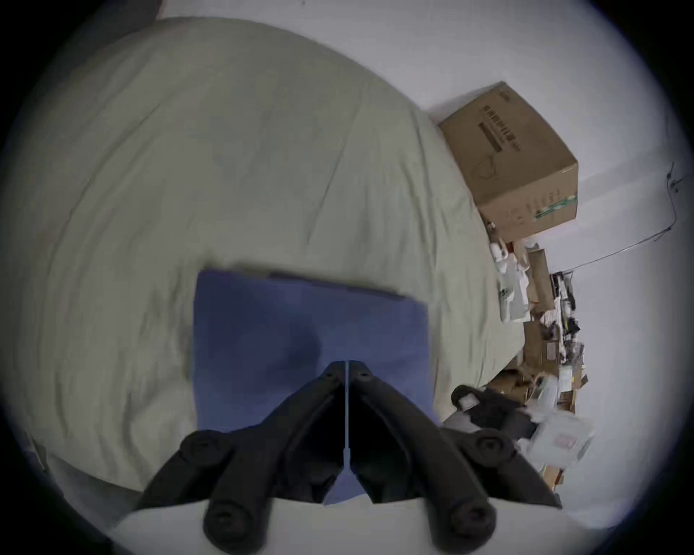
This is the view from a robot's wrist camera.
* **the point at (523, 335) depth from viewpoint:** 64.9 cm.
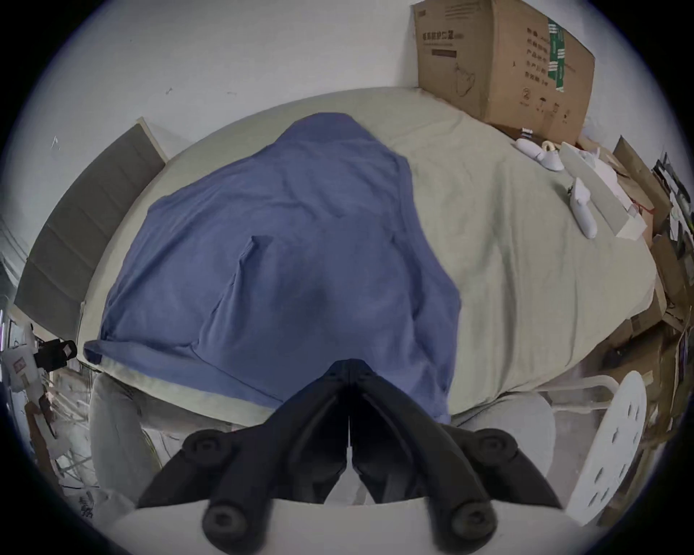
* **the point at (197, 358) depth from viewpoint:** 17.8 cm.
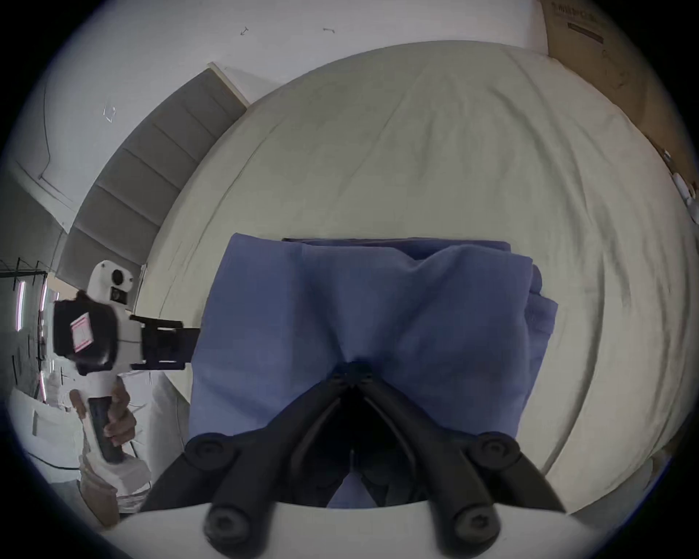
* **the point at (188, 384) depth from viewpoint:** 19.2 cm.
